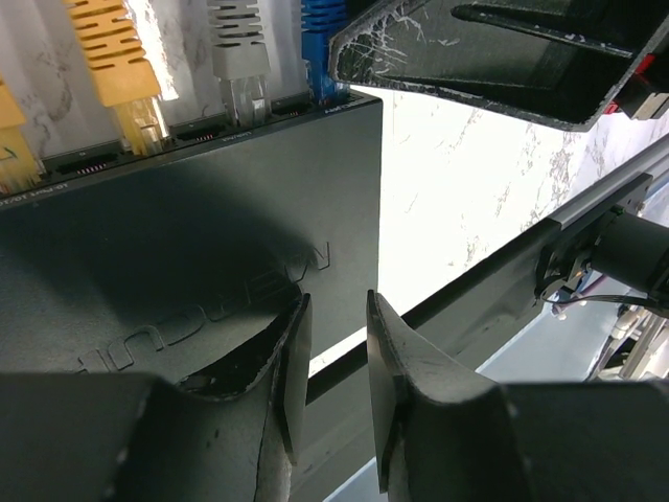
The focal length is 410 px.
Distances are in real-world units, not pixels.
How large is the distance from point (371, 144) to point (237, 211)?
1.99 inches

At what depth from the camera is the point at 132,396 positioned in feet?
0.114

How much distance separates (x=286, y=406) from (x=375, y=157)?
0.085 metres

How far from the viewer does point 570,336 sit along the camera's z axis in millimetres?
562

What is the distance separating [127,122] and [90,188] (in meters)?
0.018

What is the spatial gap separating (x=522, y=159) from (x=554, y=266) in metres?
0.144

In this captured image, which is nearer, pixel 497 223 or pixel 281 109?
pixel 281 109

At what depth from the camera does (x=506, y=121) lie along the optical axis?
0.227 metres

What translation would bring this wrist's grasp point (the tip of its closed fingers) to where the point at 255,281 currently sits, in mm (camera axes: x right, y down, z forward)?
(-26, -9, -16)

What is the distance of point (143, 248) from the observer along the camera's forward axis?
0.343ft

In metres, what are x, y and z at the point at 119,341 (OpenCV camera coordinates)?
(-0.061, 0.024, 0.112)

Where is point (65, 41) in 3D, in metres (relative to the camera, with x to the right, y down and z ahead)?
(-0.064, -0.050, 0.095)

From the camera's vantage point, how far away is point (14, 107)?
0.273 ft

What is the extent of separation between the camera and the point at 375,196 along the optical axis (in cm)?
14.9

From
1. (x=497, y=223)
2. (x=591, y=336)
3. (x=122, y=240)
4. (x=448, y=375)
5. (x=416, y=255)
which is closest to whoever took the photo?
(x=448, y=375)

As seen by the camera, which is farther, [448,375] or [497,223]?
[497,223]

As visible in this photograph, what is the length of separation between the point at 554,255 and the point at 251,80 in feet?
1.042

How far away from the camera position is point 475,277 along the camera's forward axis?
300 mm

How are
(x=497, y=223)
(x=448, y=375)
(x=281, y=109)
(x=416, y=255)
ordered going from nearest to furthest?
1. (x=448, y=375)
2. (x=281, y=109)
3. (x=416, y=255)
4. (x=497, y=223)

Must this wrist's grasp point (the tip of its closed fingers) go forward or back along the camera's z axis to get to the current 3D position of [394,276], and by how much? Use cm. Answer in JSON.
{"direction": "forward", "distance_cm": 7.9}

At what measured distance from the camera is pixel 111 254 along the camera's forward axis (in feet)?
0.328

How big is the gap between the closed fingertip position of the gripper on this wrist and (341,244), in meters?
0.022

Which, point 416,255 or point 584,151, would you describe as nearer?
point 416,255

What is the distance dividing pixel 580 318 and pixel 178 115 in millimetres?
588

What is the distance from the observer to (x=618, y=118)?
328 millimetres

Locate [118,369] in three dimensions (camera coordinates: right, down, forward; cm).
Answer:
(-6.3, 3.3, 11.6)

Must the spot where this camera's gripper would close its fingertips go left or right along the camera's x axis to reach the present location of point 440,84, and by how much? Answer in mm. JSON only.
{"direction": "right", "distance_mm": 31}
